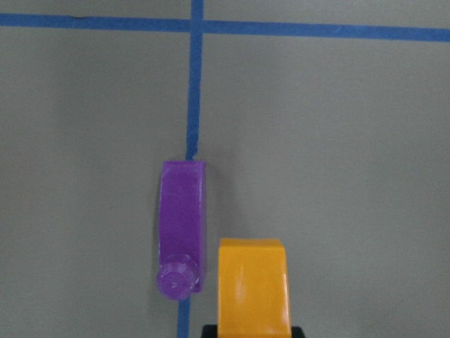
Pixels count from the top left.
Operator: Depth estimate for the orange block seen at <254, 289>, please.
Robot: 5.8 in or so.
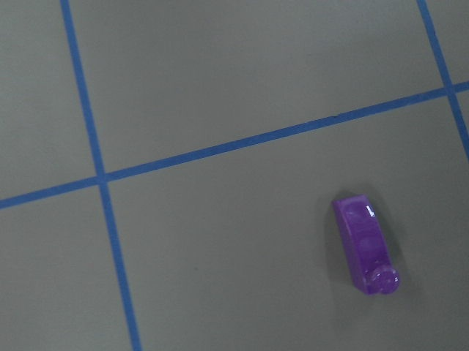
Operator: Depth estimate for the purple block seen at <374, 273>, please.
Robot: 13.2 in or so.
